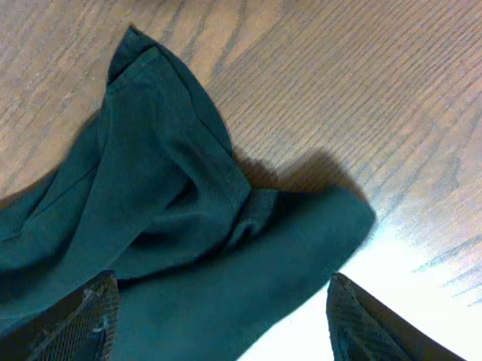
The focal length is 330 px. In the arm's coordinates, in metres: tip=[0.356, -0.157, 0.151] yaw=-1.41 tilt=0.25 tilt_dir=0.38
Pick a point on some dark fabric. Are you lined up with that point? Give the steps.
Dark fabric: pixel (220, 251)
Going straight down, the gripper lands at: (235, 192)
Gap right in the image ≈ -0.011 m
Gap up in the image ≈ -0.048 m
Image right, in the arm's axes = (cos(yaw), sin(yaw)) = (cos(-1.41), sin(-1.41)) = (0.160, -0.987)
Image up, in the arm's axes = (-sin(yaw), cos(yaw)) = (0.987, 0.160)
Move = gap right * image right + gap up * image up = -0.011 * (0.160, -0.987) + (-0.048) * (0.987, 0.160) = (-0.049, 0.003) m
Target = tip + move = (0.356, -0.157) + (-0.049, 0.003) = (0.307, -0.154) m
Length of the move = sqrt((-0.049)^2 + 0.003^2) = 0.049 m
Lined up (within 0.02 m)? 0.049 >= 0.02, so no
